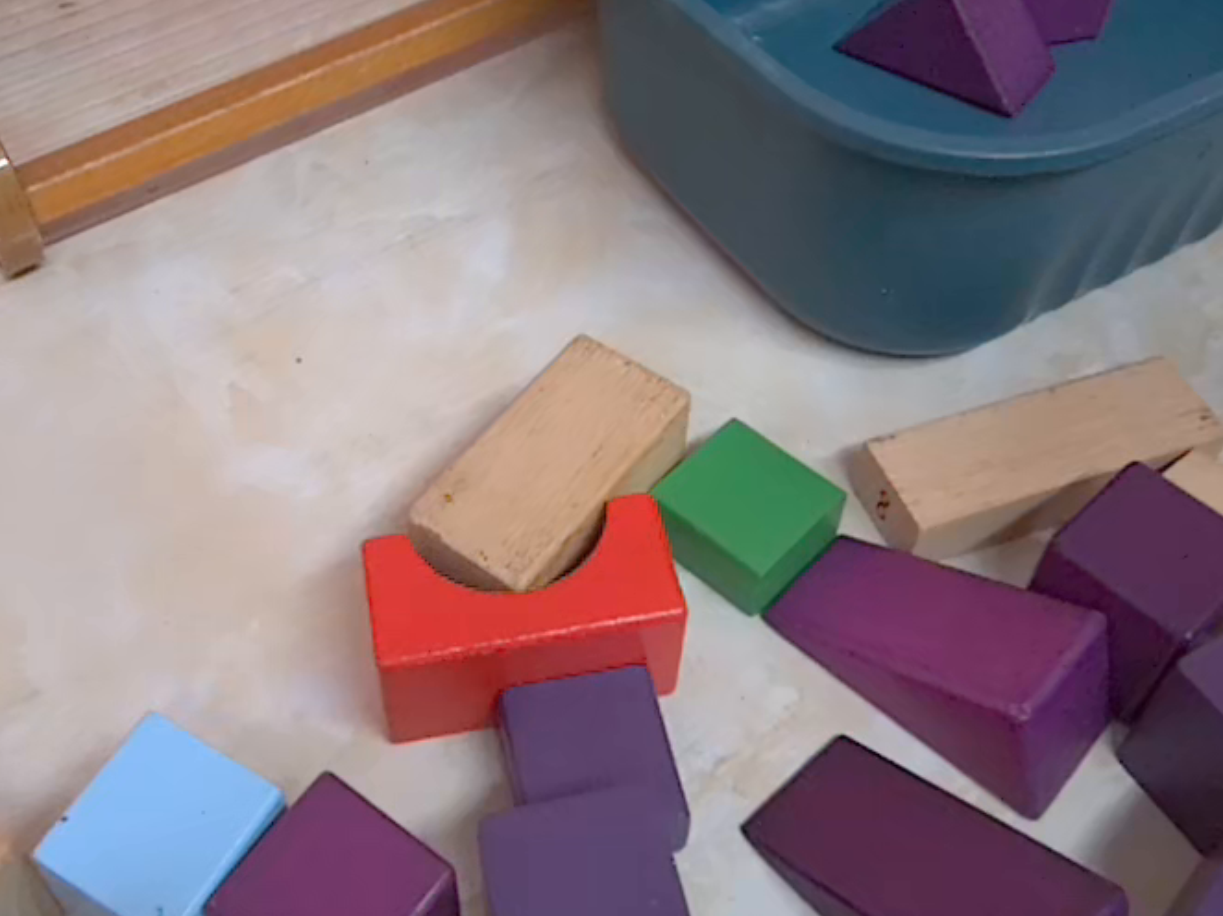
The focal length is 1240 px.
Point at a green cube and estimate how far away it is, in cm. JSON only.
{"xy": [743, 501], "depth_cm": 25.7}
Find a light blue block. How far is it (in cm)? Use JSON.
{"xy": [178, 802], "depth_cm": 20.5}
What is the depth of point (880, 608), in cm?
24.5
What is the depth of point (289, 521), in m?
0.276
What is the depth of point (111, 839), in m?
0.201
